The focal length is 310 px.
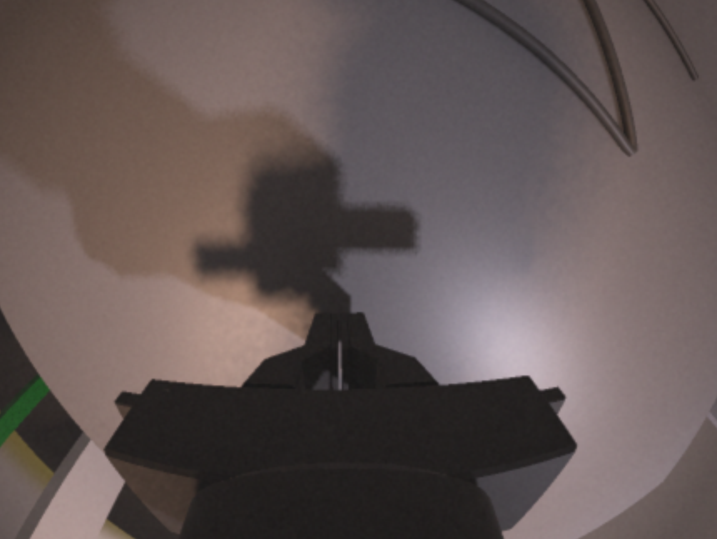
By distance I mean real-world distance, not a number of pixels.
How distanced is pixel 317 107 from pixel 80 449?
1.952 meters

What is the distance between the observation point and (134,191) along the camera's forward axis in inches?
3.68

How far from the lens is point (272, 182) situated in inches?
3.85

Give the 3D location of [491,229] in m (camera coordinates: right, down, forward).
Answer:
(0.050, -0.015, 0.107)

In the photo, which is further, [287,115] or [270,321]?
[270,321]

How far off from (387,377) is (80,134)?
14.9 centimetres

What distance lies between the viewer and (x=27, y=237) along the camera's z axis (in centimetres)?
9.2

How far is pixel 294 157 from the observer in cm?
9.6

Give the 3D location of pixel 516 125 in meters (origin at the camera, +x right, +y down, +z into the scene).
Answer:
(0.058, -0.053, 0.095)

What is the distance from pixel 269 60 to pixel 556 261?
0.134 meters

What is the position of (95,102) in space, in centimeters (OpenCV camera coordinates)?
(-10.4, -7.1, 7.9)

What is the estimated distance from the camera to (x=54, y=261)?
0.098 metres

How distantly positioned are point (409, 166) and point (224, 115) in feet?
0.214

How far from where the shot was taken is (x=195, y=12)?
73mm

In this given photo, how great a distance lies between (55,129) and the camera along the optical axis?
7.8 centimetres

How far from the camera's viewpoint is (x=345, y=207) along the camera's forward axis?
0.102m

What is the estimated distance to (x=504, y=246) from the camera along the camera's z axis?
110 millimetres

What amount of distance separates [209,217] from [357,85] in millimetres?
69

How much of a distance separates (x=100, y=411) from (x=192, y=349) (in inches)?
4.29
